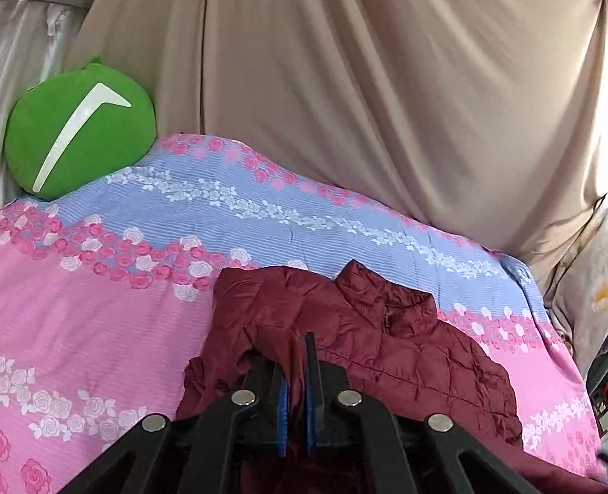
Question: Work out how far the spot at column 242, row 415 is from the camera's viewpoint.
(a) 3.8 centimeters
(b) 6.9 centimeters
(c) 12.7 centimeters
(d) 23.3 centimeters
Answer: (b) 6.9 centimeters

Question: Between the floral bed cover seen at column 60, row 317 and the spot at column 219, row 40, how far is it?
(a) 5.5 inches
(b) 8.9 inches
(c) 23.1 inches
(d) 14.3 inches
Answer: (c) 23.1 inches

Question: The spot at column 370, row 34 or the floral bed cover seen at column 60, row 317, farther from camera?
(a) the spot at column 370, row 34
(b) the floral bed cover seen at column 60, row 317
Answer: (a) the spot at column 370, row 34

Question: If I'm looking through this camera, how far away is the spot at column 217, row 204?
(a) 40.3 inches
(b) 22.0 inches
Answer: (b) 22.0 inches

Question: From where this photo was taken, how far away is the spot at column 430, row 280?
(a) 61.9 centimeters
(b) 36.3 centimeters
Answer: (a) 61.9 centimeters

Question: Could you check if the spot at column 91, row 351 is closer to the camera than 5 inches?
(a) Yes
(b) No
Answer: (b) No

